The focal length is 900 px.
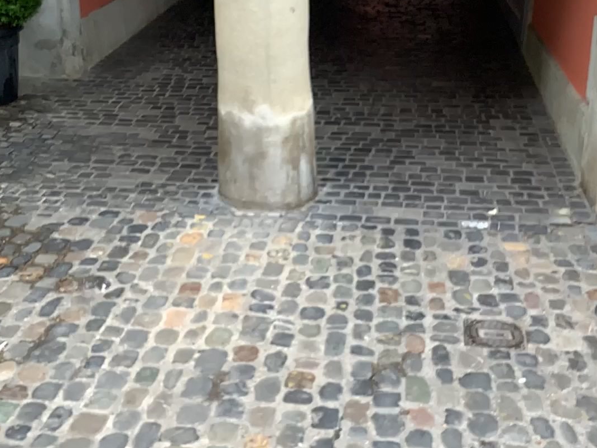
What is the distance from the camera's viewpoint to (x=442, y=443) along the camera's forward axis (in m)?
2.48

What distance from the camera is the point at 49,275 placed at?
340cm

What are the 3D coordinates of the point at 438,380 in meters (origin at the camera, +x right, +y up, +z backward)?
(0.44, -0.49, -2.77)

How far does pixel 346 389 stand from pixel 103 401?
729 millimetres

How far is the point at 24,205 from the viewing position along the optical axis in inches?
159

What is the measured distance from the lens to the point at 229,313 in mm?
3141

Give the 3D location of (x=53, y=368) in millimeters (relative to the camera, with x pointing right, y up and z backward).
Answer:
(-770, -454, -2803)

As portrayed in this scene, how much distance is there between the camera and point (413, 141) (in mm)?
4742

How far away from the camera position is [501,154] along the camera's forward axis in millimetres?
4574

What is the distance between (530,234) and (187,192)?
155 cm

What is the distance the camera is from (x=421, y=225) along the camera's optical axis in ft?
12.6

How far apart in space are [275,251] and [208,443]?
4.13 ft

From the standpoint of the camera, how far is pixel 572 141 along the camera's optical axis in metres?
4.39

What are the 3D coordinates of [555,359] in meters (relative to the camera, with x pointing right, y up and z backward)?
(0.83, -0.44, -2.88)

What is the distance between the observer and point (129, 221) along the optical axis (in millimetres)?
3860
